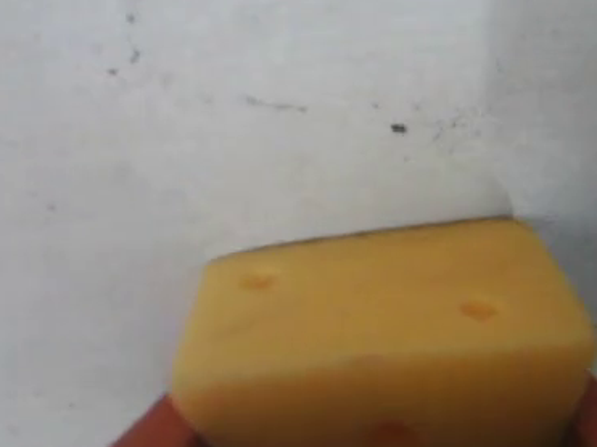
How far away does the cheese at pixel 378,352 sit from the point where this was shot, in inches?
about 3.4 inches
How far away does the spot at 248,145 sit from the point where this was shot, in inches?
about 4.4 inches
How far away does the spot at 58,315 sit from the point where this was shot, in inches?
about 4.8 inches
How far away does the spot at 74,127 sit from the point where this was shot, in inches?
about 4.3 inches
How far away does the spot at 53,230 sit from the point where this was shot, in inches?
about 4.6 inches
How far away does the spot at 200,409 sit from the point where this was shot, in inches?
about 3.5 inches
What is the distance between the camera and the spot at 488,267, in inches?
about 4.0 inches
From this vantage point, how far off is the spot at 184,397, in inches?
about 3.6 inches
